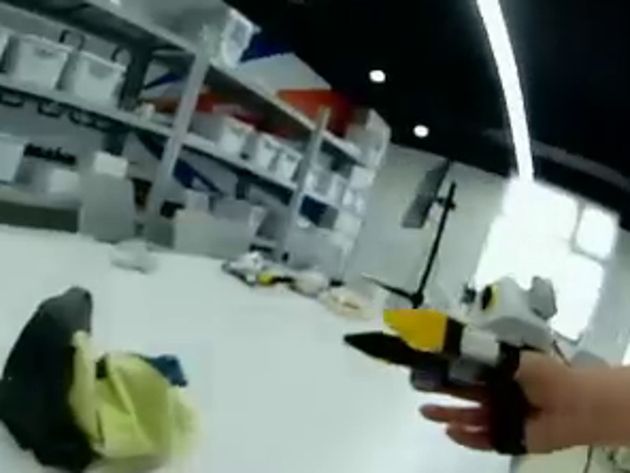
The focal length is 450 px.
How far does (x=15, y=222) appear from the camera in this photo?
236.8 cm

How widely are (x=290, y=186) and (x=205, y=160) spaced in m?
0.753

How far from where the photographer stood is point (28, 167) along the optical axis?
229.1 centimetres

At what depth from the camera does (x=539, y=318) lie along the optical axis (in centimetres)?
37.4

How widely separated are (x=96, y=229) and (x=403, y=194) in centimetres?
470.6

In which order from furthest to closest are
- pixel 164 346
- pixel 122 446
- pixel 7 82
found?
pixel 7 82
pixel 164 346
pixel 122 446

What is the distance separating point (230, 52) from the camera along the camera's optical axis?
3016 millimetres

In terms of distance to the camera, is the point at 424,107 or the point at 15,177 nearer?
the point at 15,177

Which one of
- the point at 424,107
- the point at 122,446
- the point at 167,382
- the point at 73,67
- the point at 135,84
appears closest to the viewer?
the point at 122,446

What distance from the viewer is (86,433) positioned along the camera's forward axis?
31.4cm

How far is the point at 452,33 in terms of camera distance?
368.8 centimetres

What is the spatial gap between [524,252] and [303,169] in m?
3.396

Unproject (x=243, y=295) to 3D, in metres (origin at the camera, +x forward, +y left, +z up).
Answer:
(1.246, 0.199, -0.163)

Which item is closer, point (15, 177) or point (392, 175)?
point (15, 177)

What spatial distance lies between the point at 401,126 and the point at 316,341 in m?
5.739

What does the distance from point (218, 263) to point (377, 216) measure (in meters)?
4.755

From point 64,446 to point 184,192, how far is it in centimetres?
329.3

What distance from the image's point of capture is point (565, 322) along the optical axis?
519.8cm

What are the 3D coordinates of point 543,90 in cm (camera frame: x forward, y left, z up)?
(395.0, -236.3, 148.6)

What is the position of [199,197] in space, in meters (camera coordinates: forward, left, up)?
(2.705, 0.701, 0.248)

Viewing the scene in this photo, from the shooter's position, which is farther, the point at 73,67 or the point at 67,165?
the point at 67,165

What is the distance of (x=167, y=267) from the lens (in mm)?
1224

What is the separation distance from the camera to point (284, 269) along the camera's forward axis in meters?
1.554
